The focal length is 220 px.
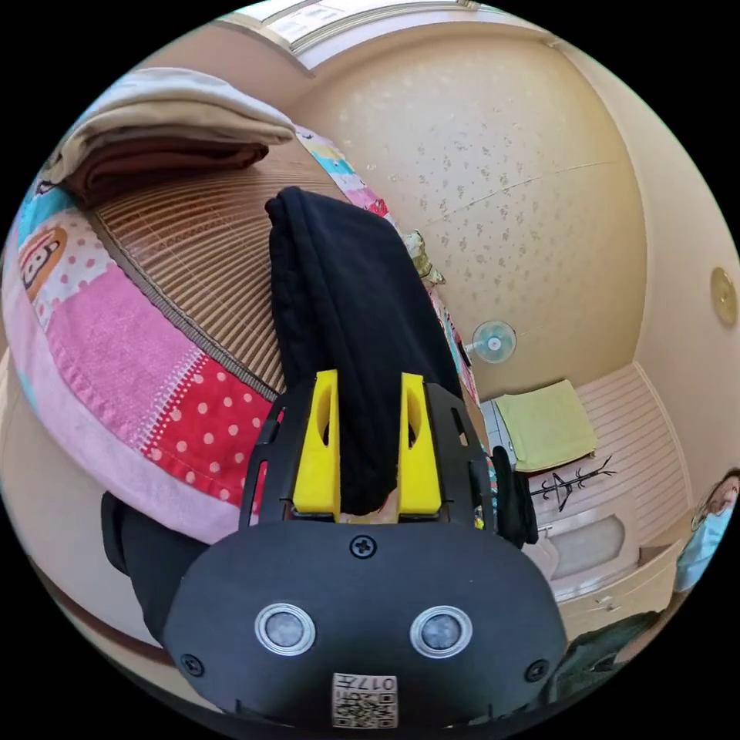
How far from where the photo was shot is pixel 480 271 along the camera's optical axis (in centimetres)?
159.9

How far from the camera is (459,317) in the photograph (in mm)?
1940

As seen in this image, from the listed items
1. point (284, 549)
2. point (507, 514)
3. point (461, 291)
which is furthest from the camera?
point (461, 291)

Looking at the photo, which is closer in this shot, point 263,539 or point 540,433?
point 263,539

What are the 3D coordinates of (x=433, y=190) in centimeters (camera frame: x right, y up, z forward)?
(45.6, 137.3, 120.8)

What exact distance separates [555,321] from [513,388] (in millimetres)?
1021

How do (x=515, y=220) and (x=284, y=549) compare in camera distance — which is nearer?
(x=284, y=549)

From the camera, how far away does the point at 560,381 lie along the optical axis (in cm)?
225.4

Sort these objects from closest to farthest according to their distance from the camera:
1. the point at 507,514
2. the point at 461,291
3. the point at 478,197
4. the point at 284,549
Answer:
the point at 284,549
the point at 507,514
the point at 478,197
the point at 461,291

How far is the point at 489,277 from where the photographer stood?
1.621m

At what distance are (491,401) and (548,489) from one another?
1.321 m

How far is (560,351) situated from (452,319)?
147.0 centimetres

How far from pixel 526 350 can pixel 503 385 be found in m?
0.558

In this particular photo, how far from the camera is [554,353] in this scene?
2.010 m

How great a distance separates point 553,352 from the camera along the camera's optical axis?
2006 mm

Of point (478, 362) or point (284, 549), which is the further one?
point (478, 362)

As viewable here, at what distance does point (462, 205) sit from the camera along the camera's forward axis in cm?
124.8

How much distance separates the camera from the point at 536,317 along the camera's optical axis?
178.3 centimetres

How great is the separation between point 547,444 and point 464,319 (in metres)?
1.691

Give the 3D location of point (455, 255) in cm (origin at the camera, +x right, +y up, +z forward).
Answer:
(68.5, 100.1, 154.4)

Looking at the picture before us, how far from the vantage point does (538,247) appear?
1.315 metres

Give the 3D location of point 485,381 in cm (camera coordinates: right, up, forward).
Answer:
(138.8, -4.9, 245.2)

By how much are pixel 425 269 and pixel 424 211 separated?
0.490m
